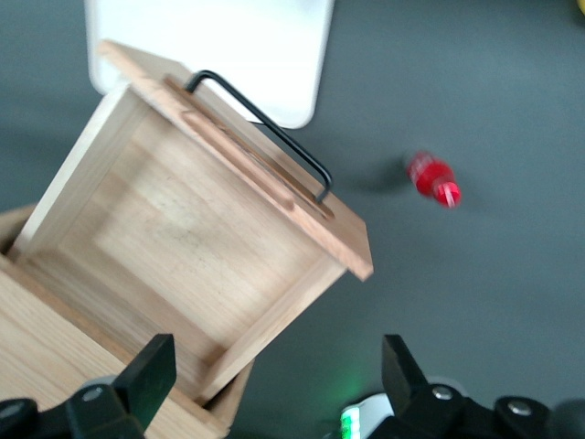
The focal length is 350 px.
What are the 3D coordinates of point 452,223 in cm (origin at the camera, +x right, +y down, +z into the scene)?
(27.0, 0.6, 60.7)

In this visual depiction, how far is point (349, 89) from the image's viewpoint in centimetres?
55.7

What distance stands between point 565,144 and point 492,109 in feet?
0.418

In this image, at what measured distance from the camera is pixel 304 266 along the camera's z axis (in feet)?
1.329

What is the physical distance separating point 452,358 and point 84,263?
2.189ft

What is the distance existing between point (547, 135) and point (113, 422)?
657 millimetres

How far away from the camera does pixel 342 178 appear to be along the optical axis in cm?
60.6

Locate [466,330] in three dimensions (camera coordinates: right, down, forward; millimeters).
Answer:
(327, 213, 672)

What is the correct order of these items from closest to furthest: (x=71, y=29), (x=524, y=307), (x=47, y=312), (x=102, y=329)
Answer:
(x=47, y=312)
(x=102, y=329)
(x=71, y=29)
(x=524, y=307)

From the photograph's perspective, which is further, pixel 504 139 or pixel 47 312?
pixel 504 139

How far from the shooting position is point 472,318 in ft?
2.174

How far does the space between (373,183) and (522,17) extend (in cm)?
31.3

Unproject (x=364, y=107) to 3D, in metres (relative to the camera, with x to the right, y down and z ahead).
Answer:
(0.108, -0.180, 0.563)

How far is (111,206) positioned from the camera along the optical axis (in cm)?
40.1

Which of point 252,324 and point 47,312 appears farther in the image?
point 252,324

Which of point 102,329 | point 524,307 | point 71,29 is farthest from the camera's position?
point 524,307

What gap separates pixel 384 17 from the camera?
0.519 m

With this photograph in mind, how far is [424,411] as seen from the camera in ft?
0.291

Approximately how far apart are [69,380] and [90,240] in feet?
0.497

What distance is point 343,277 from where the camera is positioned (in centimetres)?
66.8

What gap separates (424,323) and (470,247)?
0.570 feet

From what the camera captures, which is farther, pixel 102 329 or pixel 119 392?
pixel 102 329

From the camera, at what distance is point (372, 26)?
1.718 feet
